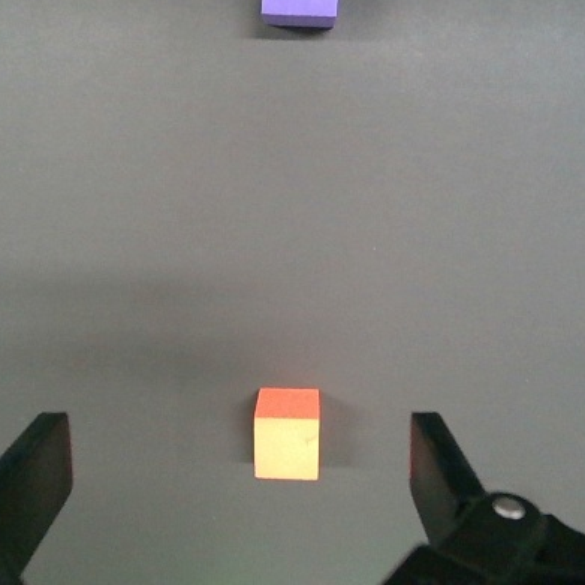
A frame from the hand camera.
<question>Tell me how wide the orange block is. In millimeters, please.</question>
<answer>About 58 mm.</answer>
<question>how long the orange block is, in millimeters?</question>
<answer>Roughly 83 mm at its longest.</answer>
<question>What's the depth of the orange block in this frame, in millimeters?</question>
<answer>Somewhere near 550 mm.</answer>
